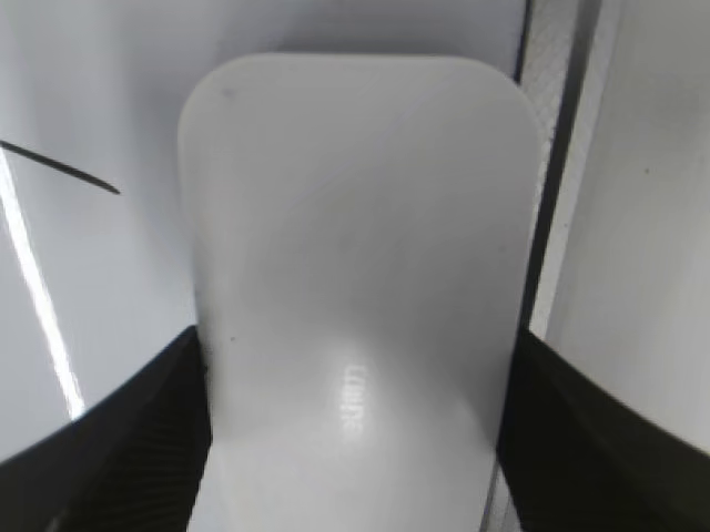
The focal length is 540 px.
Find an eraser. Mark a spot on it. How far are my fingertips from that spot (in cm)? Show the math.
Where the fingertips would meet: pixel (352, 359), depth ≈ 12.1 cm
Eraser: pixel (355, 222), depth ≈ 9.8 cm
Forward = object depth − fingertip depth = 9.8 − 12.1 = -2.3 cm
Right of the fingertips ≈ 0.1 cm
Down from the fingertips ≈ -3.0 cm
Straight-line distance = √(forward² + right² + down²) = √((-2.3)² + 0.1² + (-3.0)²) = 3.8 cm
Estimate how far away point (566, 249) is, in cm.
14.3
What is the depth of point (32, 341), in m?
0.145
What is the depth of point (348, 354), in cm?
10.6
